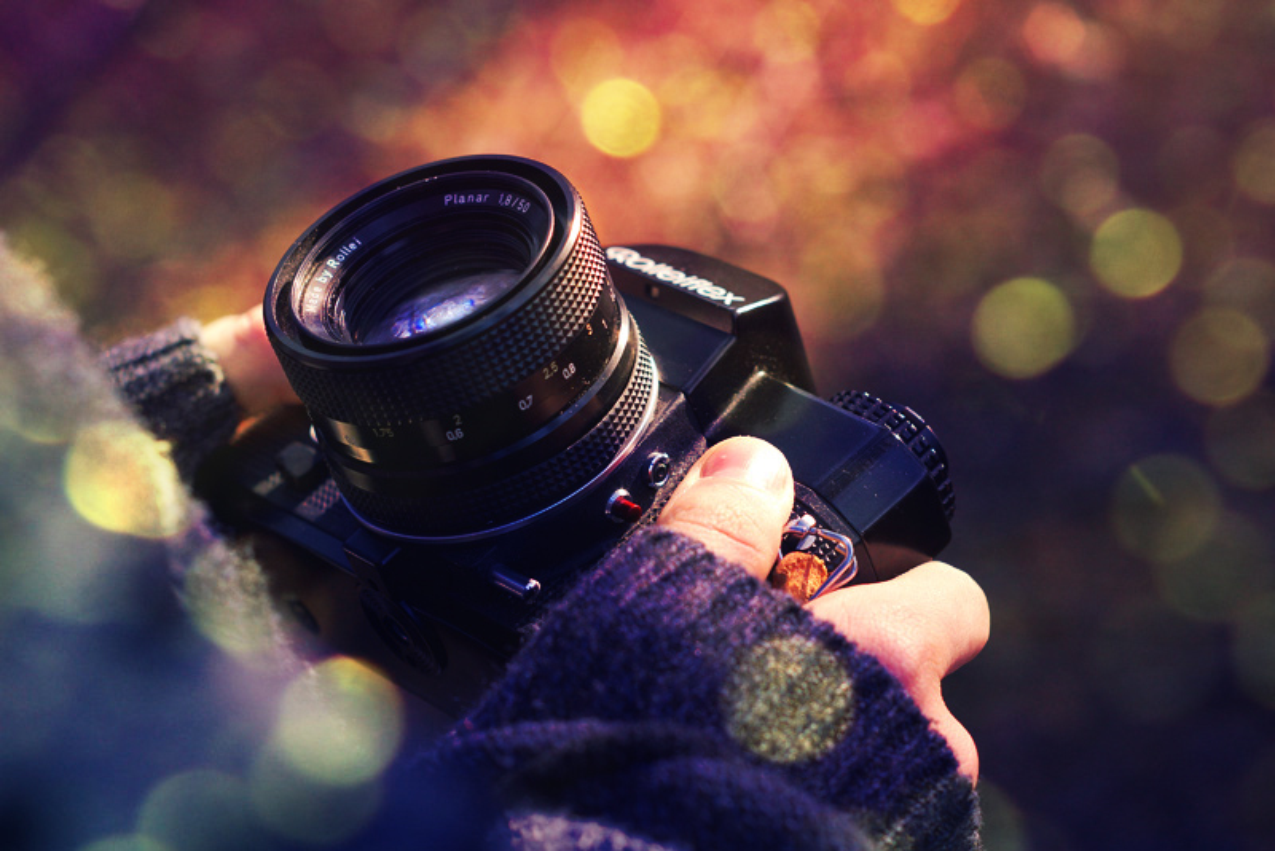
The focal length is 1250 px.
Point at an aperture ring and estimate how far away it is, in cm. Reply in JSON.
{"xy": [513, 488], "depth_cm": 23.7}
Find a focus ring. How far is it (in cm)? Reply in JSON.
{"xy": [467, 357], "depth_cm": 21.9}
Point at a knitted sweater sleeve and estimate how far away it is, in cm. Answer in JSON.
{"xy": [176, 391], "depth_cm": 30.7}
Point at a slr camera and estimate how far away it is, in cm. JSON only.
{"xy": [533, 418], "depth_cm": 23.2}
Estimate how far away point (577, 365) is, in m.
0.234
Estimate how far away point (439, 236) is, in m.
0.257
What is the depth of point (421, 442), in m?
0.230
